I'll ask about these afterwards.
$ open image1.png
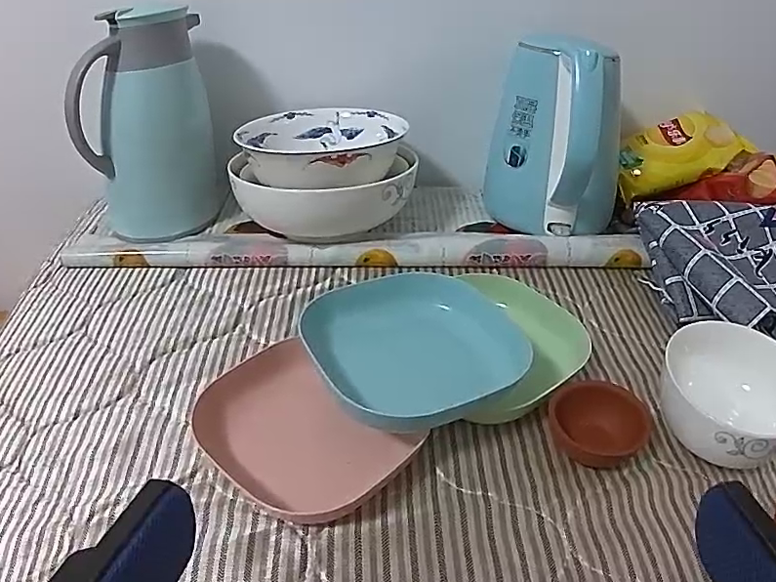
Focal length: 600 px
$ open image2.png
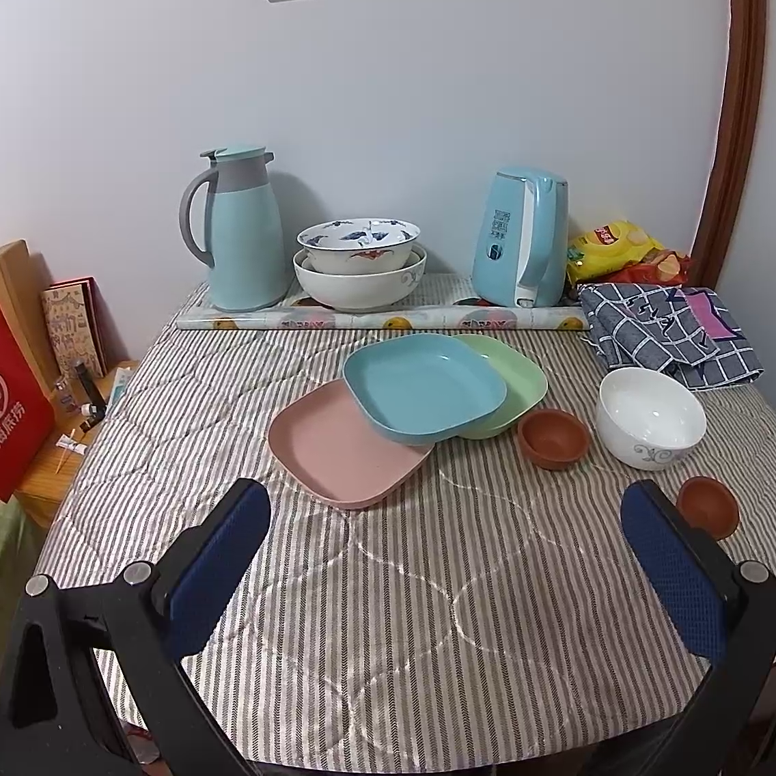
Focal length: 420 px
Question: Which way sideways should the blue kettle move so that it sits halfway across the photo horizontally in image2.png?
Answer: left

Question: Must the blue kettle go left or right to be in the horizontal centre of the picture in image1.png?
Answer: left

